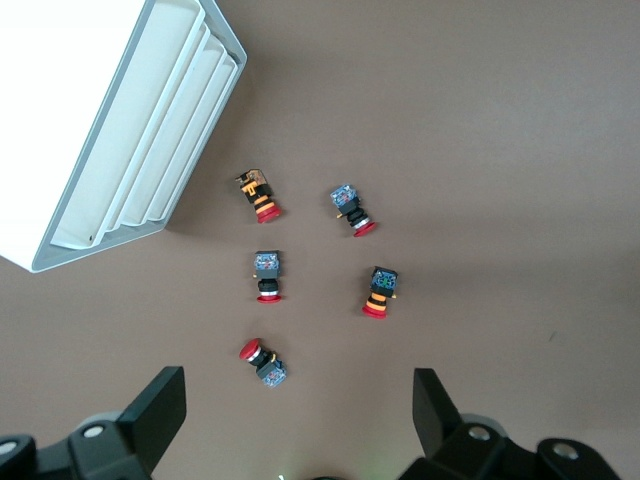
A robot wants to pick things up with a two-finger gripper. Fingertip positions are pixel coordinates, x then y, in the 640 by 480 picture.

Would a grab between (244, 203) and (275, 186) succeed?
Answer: Yes

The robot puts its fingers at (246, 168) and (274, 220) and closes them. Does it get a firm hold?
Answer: Yes

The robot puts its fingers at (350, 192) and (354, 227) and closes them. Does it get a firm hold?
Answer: No

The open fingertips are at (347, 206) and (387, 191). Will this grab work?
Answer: No

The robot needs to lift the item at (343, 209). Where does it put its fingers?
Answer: [[337, 220], [367, 200]]

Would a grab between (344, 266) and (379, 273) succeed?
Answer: No

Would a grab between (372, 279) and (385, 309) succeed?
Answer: No

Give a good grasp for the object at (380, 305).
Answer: [[362, 286], [396, 295]]

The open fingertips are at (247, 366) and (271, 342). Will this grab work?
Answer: Yes

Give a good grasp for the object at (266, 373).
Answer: [[249, 366], [281, 354]]

